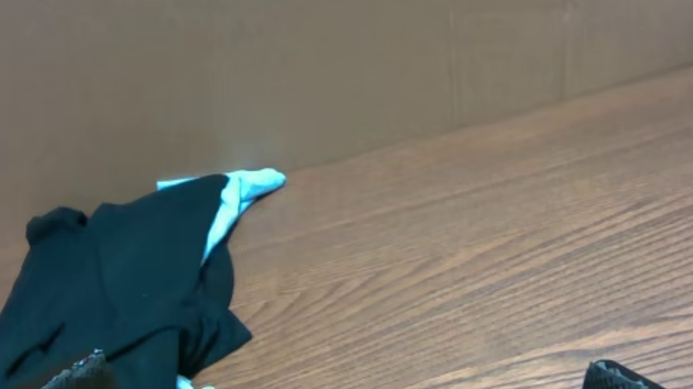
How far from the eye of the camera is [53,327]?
38.3 centimetres

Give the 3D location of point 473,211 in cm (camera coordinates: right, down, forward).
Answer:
(11.8, 1.6, 45.4)

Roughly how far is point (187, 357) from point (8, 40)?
0.39 meters

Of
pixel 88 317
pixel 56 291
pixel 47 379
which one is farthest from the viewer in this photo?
pixel 56 291

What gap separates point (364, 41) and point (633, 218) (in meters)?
0.33

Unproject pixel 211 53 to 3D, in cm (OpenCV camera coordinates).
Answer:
(-14.5, -15.2, 53.5)

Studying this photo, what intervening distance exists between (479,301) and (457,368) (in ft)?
0.20

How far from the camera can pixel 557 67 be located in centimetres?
61.4

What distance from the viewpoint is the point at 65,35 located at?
501 mm

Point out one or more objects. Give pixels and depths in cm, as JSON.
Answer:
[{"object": "brown cardboard wall", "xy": [317, 35], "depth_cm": 54.4}]

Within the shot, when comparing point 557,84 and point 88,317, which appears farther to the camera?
point 557,84

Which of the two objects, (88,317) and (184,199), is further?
(184,199)

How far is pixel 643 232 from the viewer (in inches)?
14.83

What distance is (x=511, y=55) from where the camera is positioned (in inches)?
23.43

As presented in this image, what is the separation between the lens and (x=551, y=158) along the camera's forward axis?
509mm

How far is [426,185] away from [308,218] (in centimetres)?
12.8

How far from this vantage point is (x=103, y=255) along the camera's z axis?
483 mm

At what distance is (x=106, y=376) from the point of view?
0.09m
